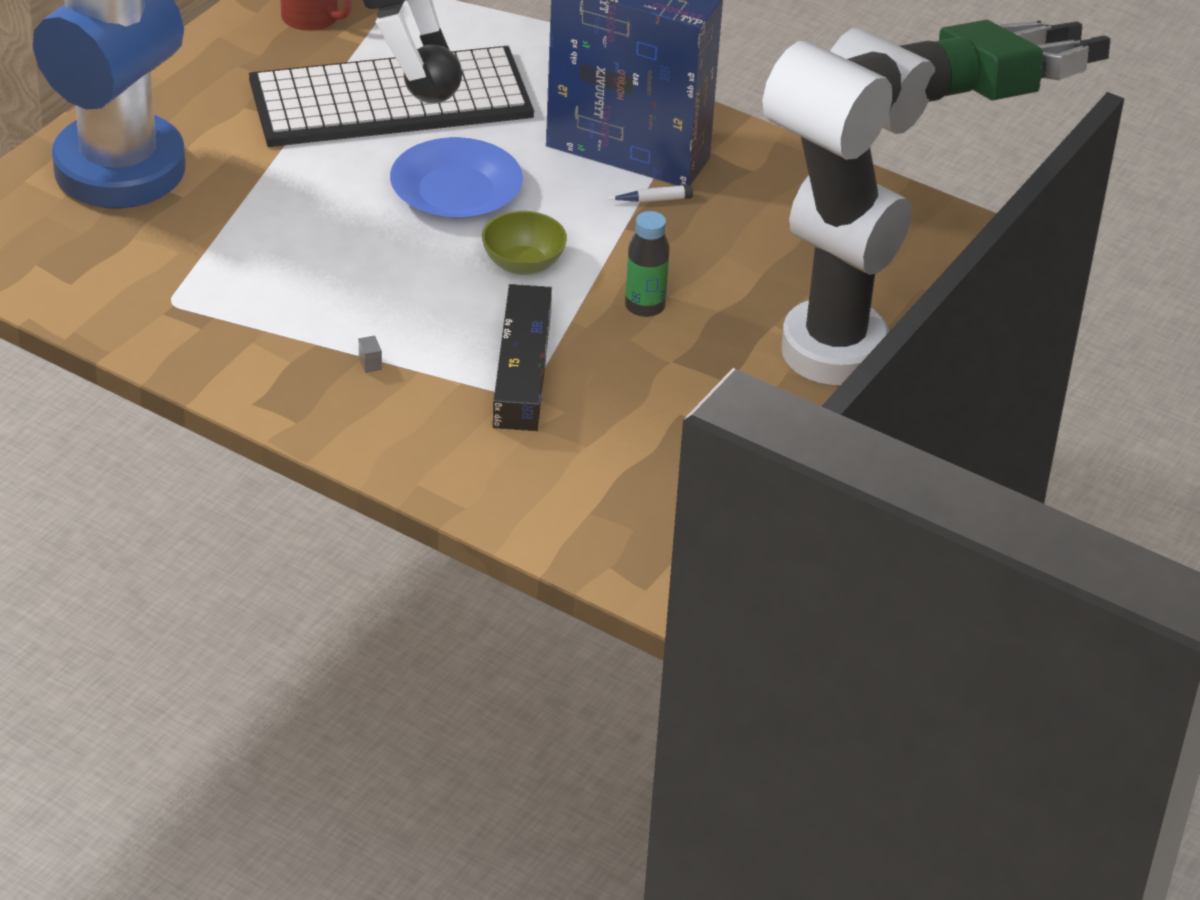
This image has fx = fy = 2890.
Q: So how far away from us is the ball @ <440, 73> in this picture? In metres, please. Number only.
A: 2.77
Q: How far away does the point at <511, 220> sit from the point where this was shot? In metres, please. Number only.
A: 3.06
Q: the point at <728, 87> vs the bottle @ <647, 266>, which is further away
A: point at <728, 87>
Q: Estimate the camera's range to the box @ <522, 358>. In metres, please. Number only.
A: 2.88
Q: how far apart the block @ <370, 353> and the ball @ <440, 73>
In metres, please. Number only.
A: 0.30
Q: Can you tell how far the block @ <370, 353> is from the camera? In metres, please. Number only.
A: 2.89
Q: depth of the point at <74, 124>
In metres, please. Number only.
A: 3.14
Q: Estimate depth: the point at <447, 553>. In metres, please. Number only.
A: 2.75
